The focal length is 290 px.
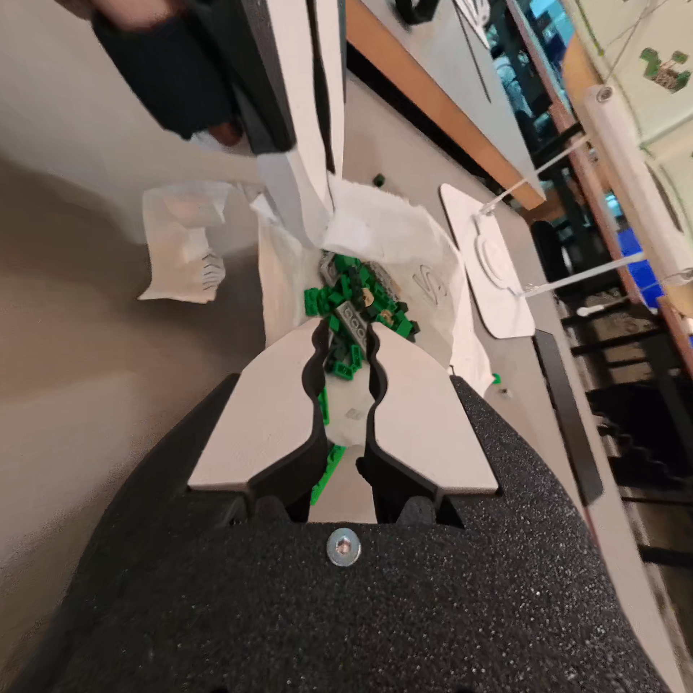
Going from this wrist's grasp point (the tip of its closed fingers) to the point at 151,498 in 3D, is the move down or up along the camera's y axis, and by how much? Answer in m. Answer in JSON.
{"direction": "down", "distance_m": 0.041}

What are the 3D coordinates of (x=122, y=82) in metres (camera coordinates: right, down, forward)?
(-0.126, -0.148, 0.163)

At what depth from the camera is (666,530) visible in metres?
2.951

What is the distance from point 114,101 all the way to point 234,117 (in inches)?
5.17

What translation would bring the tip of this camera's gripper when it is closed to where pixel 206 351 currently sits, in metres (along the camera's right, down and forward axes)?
(-0.072, 0.012, 0.006)

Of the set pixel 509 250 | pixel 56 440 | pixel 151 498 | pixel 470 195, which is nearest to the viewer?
pixel 151 498

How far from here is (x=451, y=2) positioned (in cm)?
61.1

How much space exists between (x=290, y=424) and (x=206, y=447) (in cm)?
2.0

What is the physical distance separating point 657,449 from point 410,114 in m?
1.638

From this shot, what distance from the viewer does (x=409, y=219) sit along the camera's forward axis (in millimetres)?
116

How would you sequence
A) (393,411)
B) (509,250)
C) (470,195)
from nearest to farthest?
(393,411) → (470,195) → (509,250)

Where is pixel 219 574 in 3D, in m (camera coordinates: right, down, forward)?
(-0.020, 0.036, 0.046)

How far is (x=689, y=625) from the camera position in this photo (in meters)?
2.530

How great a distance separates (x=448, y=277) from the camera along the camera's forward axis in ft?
0.410

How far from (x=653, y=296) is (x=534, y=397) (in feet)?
5.077

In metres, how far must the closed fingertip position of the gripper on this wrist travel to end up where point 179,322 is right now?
0.084

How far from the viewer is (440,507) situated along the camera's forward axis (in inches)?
2.47

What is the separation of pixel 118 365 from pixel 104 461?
0.127 feet

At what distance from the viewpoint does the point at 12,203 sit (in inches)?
4.70

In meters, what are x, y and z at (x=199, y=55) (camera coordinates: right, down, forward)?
(-0.037, -0.074, 0.074)

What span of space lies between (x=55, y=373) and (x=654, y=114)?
47.7 cm

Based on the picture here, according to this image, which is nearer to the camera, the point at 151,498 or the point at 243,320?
the point at 151,498

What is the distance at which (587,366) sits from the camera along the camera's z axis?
3.265m

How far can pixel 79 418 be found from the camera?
113mm

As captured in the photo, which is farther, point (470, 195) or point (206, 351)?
point (470, 195)

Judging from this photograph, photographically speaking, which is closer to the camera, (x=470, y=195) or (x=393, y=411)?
(x=393, y=411)

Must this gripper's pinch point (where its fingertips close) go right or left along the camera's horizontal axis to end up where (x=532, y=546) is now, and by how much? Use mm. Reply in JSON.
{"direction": "right", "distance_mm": 34}
